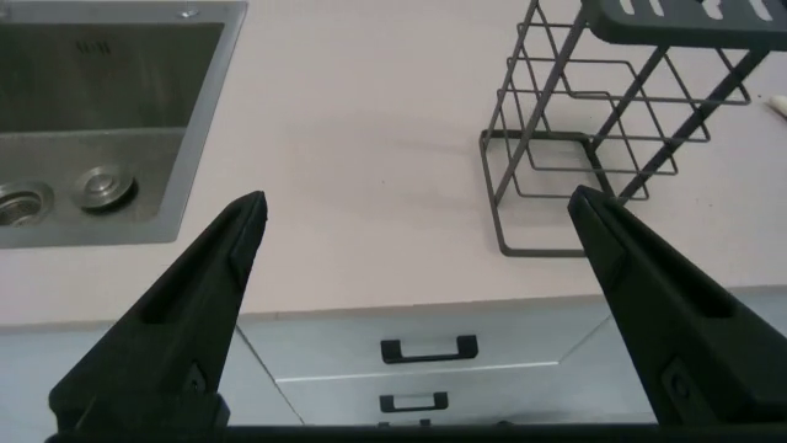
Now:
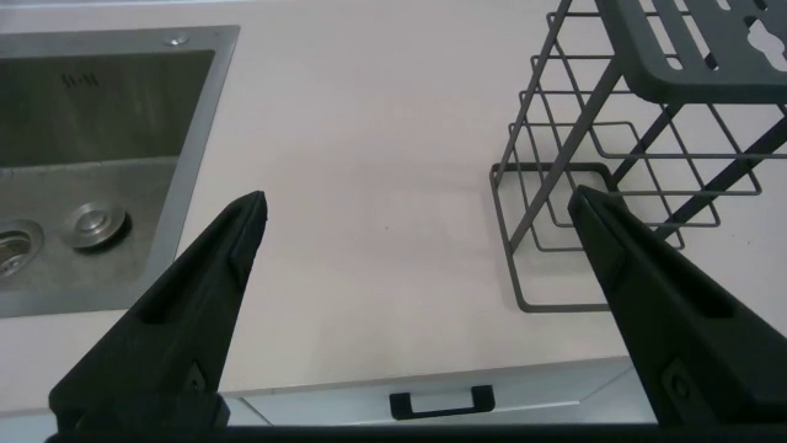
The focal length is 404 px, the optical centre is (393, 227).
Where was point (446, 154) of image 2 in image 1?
[440, 120]
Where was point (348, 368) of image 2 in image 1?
[344, 299]
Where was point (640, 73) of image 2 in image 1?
[599, 17]
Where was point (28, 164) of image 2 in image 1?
[38, 130]
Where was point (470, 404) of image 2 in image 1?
[455, 351]
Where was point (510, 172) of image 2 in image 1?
[498, 139]
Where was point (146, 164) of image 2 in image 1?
[152, 134]
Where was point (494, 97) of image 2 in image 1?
[486, 73]
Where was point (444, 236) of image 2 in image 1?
[435, 191]
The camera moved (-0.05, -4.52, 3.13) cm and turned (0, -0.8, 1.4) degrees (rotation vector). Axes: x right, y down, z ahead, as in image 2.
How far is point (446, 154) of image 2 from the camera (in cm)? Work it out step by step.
In image 1: (440, 120)
Lens distortion: small
Corrected for the turn = (440, 120) rotated by (0, 0.8, -1.4) degrees = (443, 119)
Disparity in y = 119 − 154 = -35 px
Pixels from centre = 119 − 227 = -108 px
Depth = (focal length × move down − pixels from centre × move ahead) / disparity = (404 × (-4.52) − (-108) × 3.13) / (-35) = (-1826.08 − (-338.04)) / (-35) = -1488.04 / (-35) = 42.5 cm
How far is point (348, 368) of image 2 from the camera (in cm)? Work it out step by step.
In image 1: (344, 299)
Lens distortion: small
Corrected for the turn = (344, 299) rotated by (0, 0.8, -1.4) degrees = (351, 300)
Disparity in y = 300 − 368 = -68 px
Pixels from centre = 300 − 227 = 73 px
Depth = (focal length × move down − pixels from centre × move ahead) / disparity = (404 × (-4.52) − 73 × 3.13) / (-68) = (-1826.08 − 228.49) / (-68) = -2054.57 / (-68) = 30.2 cm
